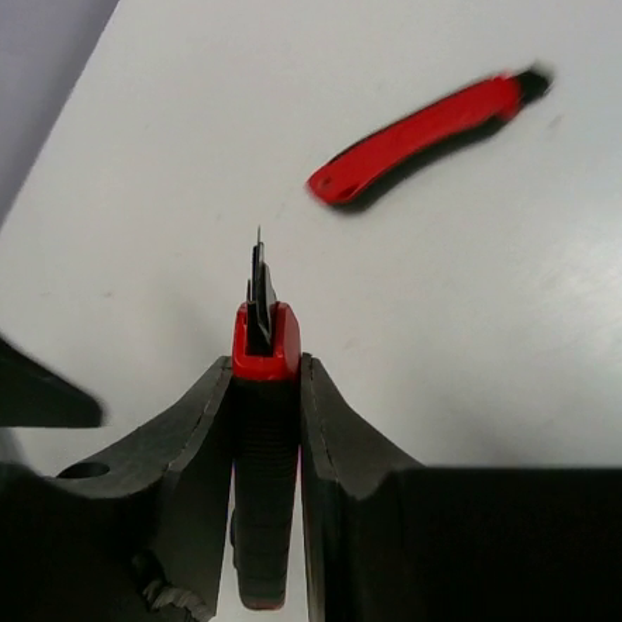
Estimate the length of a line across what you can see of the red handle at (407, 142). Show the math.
Physical size ≈ 15.3 cm
Edges: (313, 190), (540, 76)
Size in the image = √((540 - 313)² + (190 - 76)²) = 254 px
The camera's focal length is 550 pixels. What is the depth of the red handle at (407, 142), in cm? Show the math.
Distance = focal length × physical size / size in the image = 550 × 15.3 / 254 = 33.1 cm
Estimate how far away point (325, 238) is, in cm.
39.2
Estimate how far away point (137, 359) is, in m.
0.496
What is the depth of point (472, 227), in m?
0.329
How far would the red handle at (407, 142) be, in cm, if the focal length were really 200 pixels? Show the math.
Distance = focal length × physical size / size in the image = 200 × 15.3 / 254 = 12.0 cm
